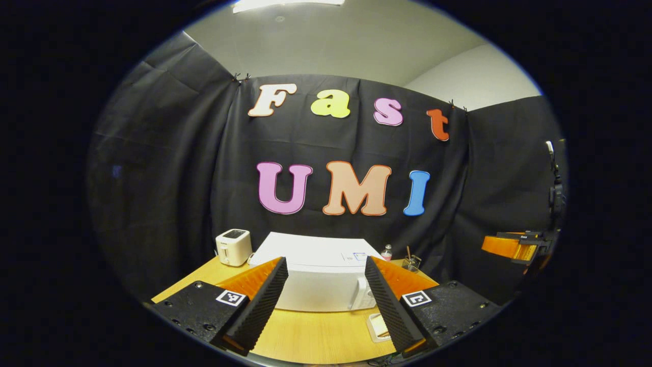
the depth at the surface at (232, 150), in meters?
0.815 m.
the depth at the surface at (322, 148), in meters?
0.807 m.
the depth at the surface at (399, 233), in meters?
0.839 m.
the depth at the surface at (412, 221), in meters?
0.838 m.
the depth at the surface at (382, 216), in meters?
0.817 m.
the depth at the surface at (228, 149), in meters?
0.813 m.
